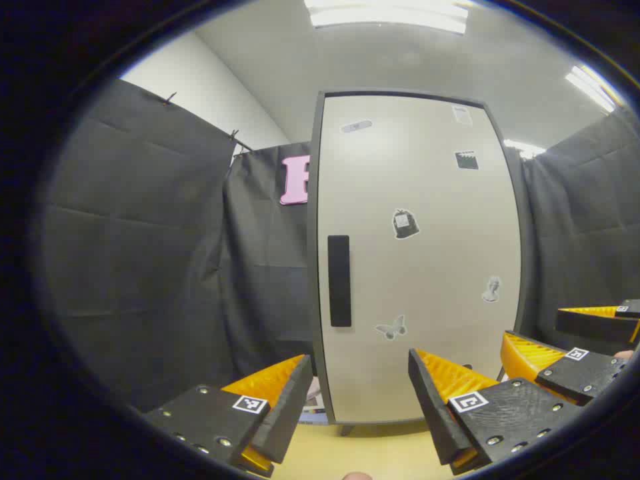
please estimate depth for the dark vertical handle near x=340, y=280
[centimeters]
It's 31.2 centimeters away.
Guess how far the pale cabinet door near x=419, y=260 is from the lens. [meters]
0.312 meters from the camera.
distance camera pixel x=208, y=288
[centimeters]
Roughly 99.7 centimeters from the viewpoint.
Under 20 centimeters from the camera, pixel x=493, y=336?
Nope.
